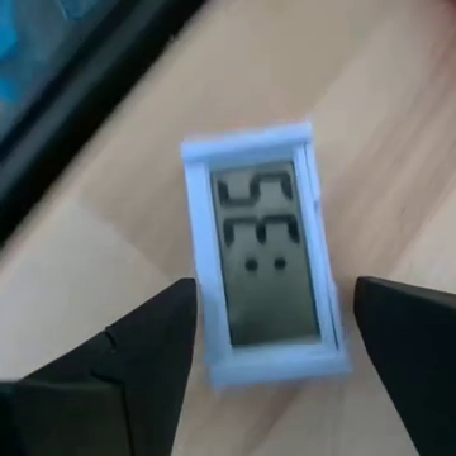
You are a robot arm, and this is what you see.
fingertips to the small white rectangular display at [267, 269] (metres; positive means right and down and forward) ... [0.00, -0.01, 0.00]
